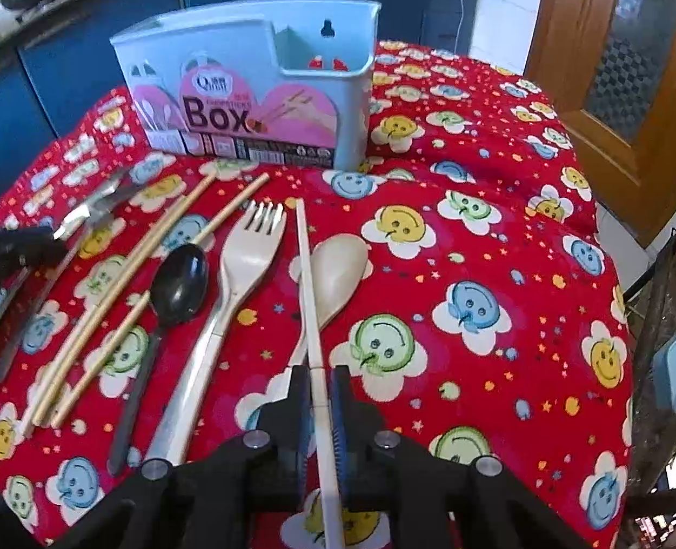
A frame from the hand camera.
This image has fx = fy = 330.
the point at (x=213, y=240) distance to camera: 6.8 inches
distant one of the point at (x=207, y=237), the point at (x=180, y=129): the point at (x=180, y=129)
distance camera to the point at (x=305, y=68): 8.3 inches
range the point at (x=311, y=287) to the point at (x=207, y=237): 2.8 inches
distance between the point at (x=305, y=68) and the point at (x=180, y=129): 4.1 inches
the point at (x=311, y=287) vs the point at (x=554, y=173) nearer: the point at (x=311, y=287)
